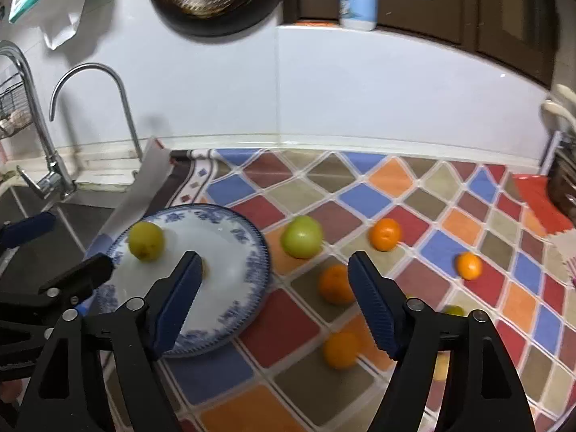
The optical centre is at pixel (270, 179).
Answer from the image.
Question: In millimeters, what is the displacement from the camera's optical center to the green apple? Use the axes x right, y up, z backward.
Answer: [29, -54, -263]

